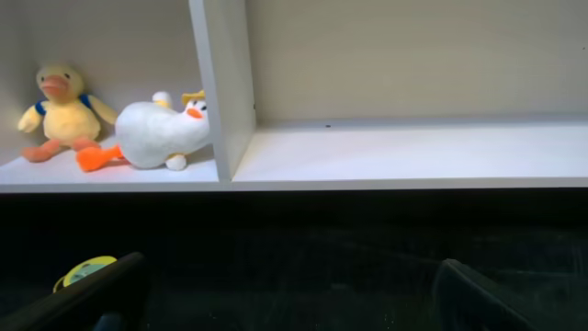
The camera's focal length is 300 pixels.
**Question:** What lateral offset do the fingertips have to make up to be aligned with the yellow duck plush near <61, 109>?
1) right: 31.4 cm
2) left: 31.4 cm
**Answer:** 2) left: 31.4 cm

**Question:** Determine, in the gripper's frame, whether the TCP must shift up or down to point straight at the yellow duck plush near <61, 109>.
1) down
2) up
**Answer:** 1) down

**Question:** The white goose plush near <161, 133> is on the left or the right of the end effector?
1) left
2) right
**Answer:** 1) left

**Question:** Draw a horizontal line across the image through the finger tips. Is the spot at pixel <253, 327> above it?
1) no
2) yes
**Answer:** 1) no

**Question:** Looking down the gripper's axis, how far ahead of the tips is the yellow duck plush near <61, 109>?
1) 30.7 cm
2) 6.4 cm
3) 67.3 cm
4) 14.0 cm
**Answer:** 1) 30.7 cm

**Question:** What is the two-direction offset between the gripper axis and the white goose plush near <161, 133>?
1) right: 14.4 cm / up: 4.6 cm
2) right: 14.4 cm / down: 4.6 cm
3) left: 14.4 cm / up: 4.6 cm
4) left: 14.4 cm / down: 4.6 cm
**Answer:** 4) left: 14.4 cm / down: 4.6 cm

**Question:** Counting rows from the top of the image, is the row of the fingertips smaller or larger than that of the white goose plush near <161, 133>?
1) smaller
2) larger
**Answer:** 2) larger

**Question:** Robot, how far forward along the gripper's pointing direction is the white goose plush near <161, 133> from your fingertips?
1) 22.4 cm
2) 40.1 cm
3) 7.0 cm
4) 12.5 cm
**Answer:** 1) 22.4 cm

